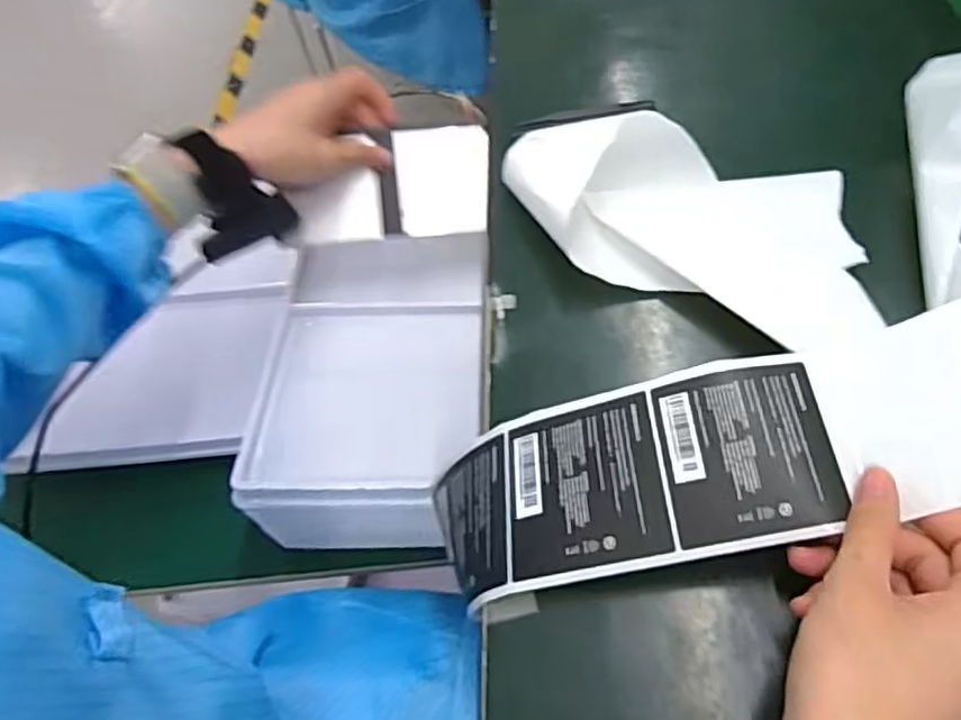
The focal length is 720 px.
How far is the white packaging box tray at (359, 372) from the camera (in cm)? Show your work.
Edge pixels: (359, 241), (359, 549)
Actual size ≈ 26.2 cm
Size in the image = 549 - 241 = 308 px
Depth = focal length * actual size / size in the image = 720 * 26.2 / 308 = 61.2 cm
